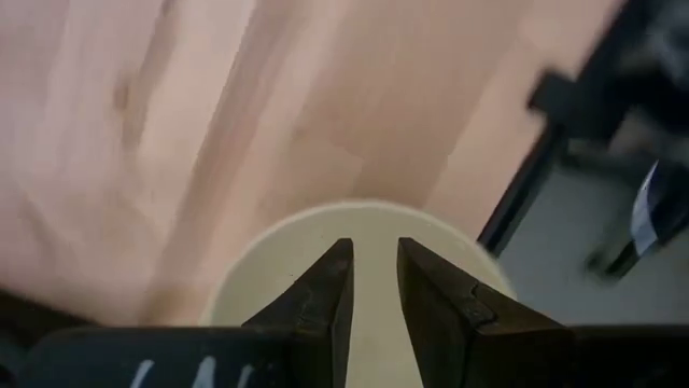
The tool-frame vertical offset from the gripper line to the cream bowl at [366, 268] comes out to 0.064 m down.
